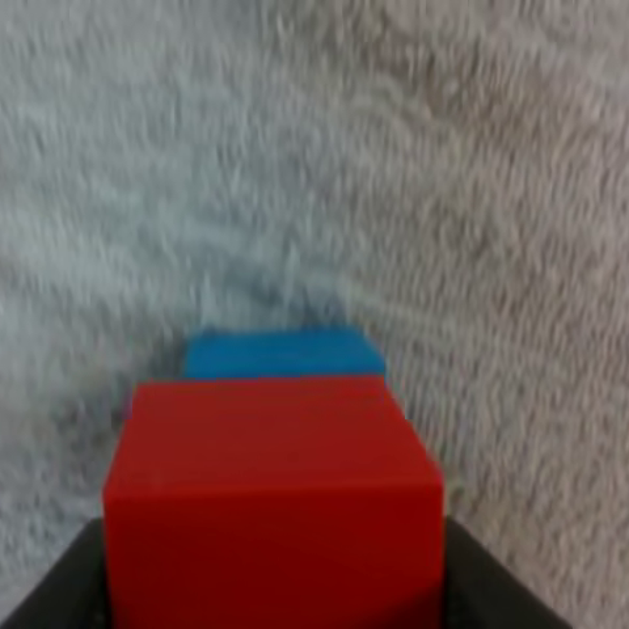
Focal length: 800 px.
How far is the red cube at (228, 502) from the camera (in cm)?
9.0
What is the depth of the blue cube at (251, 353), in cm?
17.1
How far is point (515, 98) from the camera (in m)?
0.178
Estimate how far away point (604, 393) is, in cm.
19.5
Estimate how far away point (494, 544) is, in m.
0.202
